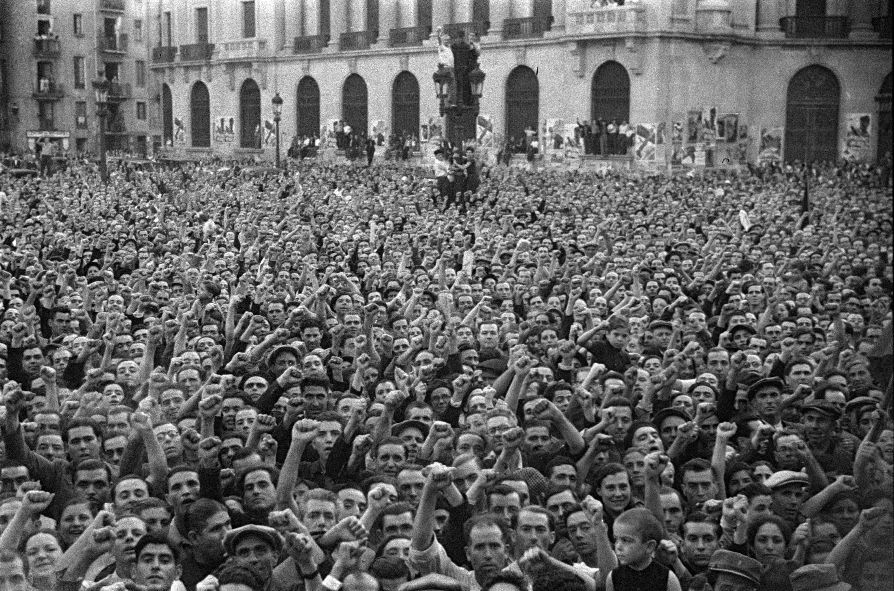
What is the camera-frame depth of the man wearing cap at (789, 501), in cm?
716.0
